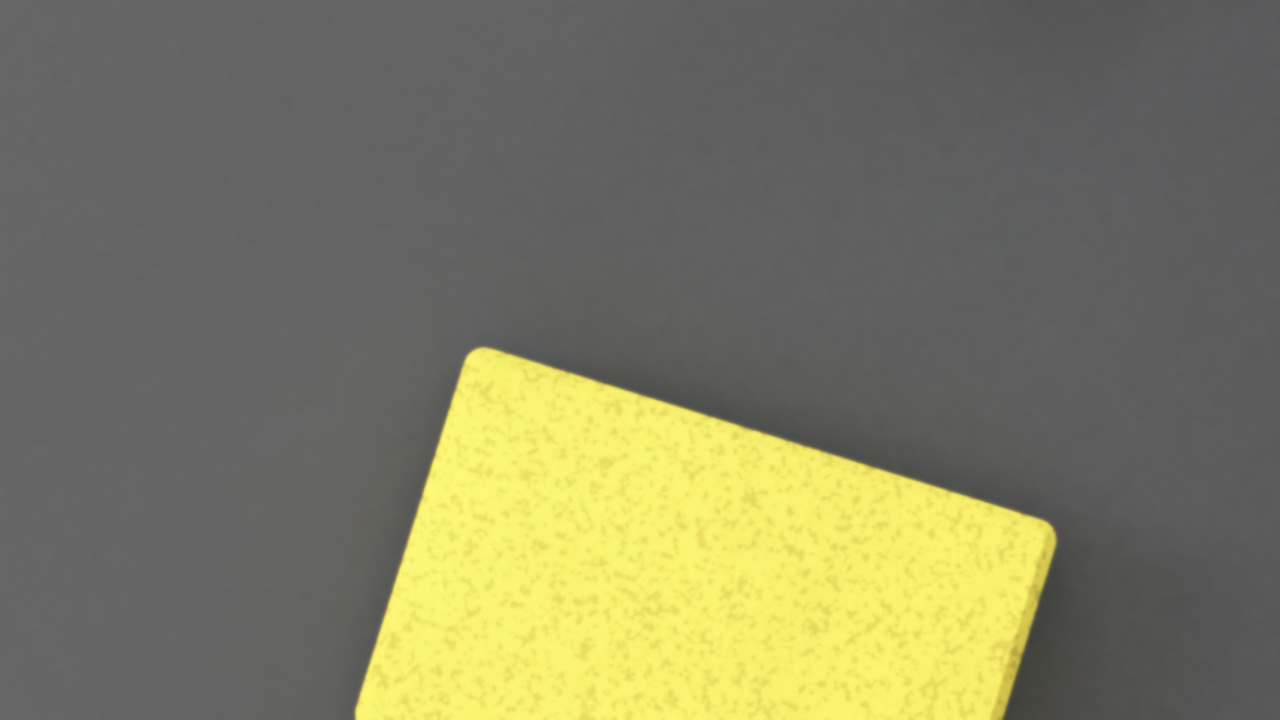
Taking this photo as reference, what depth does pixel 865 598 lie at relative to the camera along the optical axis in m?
0.814

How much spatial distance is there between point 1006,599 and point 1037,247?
0.064 meters

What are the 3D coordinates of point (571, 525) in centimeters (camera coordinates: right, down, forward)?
(-1.1, 2.6, 81.4)

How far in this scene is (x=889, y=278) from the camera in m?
0.843

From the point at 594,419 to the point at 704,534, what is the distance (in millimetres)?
25

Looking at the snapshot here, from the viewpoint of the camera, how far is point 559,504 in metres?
0.814

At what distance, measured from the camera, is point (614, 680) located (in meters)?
0.813

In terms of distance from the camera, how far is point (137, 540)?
840 millimetres

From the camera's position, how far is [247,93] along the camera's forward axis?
0.844 metres

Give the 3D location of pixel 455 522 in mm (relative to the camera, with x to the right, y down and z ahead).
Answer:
(-29, 26, 814)

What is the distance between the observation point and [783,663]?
813 mm

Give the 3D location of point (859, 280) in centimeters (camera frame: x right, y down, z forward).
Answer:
(3.6, -1.3, 84.3)

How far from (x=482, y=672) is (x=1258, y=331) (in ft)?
0.458

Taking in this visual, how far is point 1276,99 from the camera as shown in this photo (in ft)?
2.771

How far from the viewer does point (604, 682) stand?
0.813 metres

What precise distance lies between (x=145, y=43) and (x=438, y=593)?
106 millimetres

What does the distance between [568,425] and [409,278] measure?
0.147 feet
